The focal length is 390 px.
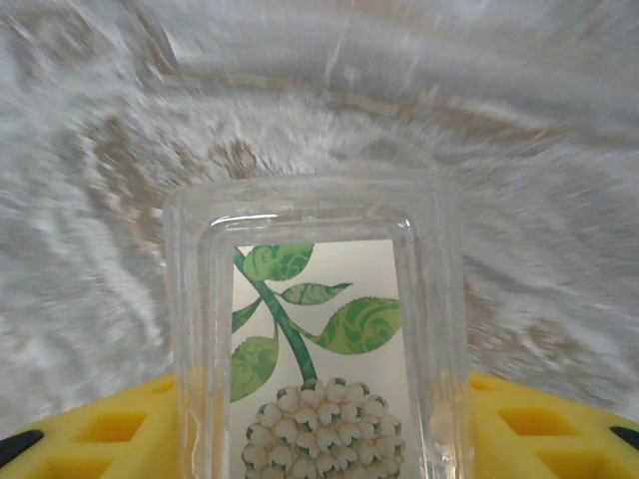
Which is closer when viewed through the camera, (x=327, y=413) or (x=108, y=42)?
(x=327, y=413)

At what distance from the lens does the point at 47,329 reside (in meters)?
0.176

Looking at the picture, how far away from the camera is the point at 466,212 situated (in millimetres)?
181

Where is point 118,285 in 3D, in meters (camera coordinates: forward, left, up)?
(0.179, 0.094, -0.021)

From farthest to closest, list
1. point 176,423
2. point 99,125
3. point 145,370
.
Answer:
point 99,125 > point 145,370 > point 176,423

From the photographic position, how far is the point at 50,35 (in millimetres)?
203

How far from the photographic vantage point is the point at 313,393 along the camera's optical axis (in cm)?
7.2

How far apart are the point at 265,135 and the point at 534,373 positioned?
16.4 cm

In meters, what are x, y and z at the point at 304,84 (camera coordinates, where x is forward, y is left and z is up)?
(0.194, 0.008, 0.078)

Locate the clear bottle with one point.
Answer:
[315,329]

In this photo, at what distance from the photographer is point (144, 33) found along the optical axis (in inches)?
7.93

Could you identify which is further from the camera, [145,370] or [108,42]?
[108,42]

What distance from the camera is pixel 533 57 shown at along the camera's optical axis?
194 millimetres

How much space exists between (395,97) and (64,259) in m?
0.177

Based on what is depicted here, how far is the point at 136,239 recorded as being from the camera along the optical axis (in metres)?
0.183

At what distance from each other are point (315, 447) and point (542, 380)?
0.140 metres

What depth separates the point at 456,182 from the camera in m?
0.184

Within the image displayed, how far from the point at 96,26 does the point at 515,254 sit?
0.240 m
